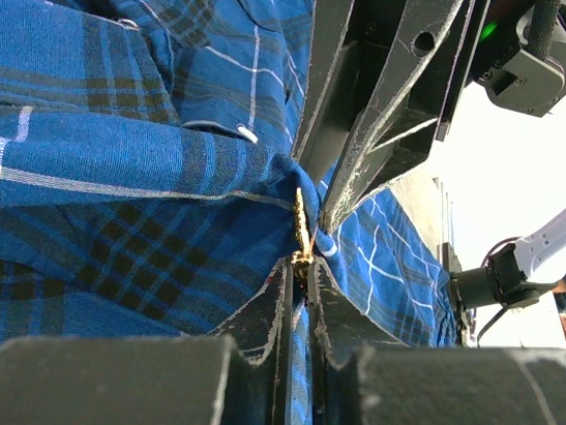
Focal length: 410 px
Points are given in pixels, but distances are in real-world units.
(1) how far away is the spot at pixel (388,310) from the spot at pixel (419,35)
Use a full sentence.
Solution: The 3D distance between the spot at pixel (419,35) and the spot at pixel (388,310) comes to 32.3 cm.
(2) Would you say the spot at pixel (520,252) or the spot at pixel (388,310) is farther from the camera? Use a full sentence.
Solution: In terms of distance to the camera, between the spot at pixel (520,252) and the spot at pixel (388,310) the larger belongs to the spot at pixel (520,252).
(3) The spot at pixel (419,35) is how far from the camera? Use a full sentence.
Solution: Measured from the camera, the spot at pixel (419,35) is 15.0 cm away.
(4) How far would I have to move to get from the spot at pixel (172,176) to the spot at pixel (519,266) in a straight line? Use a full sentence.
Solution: In the real scene, the spot at pixel (172,176) and the spot at pixel (519,266) are separated by 56.9 cm, point to point.
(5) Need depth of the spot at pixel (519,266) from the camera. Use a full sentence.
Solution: In camera coordinates, the spot at pixel (519,266) has a depth of 56.1 cm.
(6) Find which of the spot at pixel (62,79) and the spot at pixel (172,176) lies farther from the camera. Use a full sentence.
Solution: As for the spot at pixel (62,79) and the spot at pixel (172,176), the farther away is the spot at pixel (62,79).
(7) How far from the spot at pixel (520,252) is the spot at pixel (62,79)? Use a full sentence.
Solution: The distance separating the spot at pixel (62,79) and the spot at pixel (520,252) is roughly 59.0 cm.
